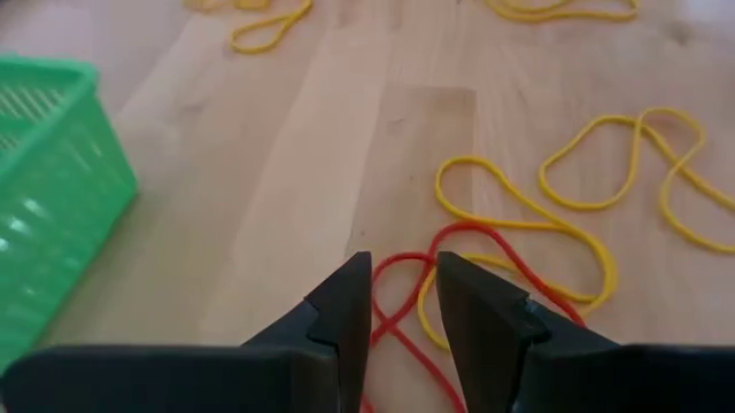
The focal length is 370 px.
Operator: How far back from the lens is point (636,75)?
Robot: 19.7 cm
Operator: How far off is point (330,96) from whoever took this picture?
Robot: 19.8 cm
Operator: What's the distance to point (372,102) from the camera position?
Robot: 19.4 cm
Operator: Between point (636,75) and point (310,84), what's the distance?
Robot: 17.5 cm
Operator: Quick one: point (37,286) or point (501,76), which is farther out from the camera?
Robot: point (501,76)
